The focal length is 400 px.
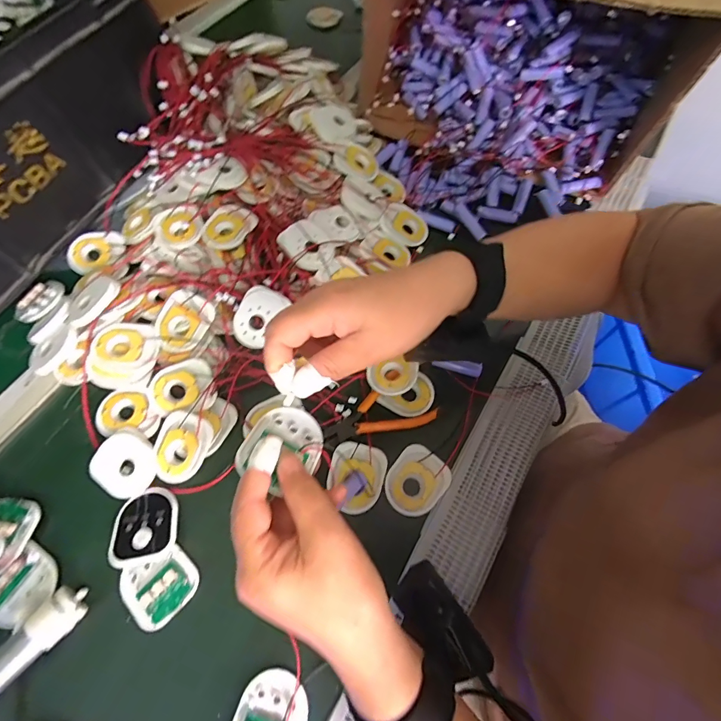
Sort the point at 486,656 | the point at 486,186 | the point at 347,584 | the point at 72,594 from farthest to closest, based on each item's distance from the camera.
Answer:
the point at 486,186, the point at 72,594, the point at 486,656, the point at 347,584

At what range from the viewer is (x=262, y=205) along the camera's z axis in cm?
44.0

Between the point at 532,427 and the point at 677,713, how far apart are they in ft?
0.76

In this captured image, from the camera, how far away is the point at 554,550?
0.29 meters

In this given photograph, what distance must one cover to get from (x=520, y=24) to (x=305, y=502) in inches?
23.89

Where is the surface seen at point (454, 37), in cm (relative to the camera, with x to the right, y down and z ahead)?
(12.4, -42.8, 51.0)

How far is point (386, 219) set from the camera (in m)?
0.46

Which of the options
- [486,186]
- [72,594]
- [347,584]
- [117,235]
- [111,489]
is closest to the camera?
[347,584]

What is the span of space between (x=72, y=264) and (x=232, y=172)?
0.675ft

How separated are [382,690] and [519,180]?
536mm

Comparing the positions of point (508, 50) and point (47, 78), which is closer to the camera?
point (47, 78)

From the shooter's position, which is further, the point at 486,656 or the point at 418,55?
the point at 418,55

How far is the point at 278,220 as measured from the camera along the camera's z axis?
0.43 meters

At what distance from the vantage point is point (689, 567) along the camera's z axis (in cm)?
20.2

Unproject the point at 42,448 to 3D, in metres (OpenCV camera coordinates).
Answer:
(-0.291, 0.080, 0.377)

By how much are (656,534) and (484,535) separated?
15.6 cm

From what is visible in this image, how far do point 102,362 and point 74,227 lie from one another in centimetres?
18.3

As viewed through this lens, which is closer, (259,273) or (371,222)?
(259,273)

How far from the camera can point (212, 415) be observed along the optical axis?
380 mm

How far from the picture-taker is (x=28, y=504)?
1.135 ft

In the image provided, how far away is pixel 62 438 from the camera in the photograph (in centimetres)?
38.3

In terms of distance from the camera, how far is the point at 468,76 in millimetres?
521

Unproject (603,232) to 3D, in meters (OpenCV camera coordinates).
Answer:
(0.184, -0.097, 0.297)
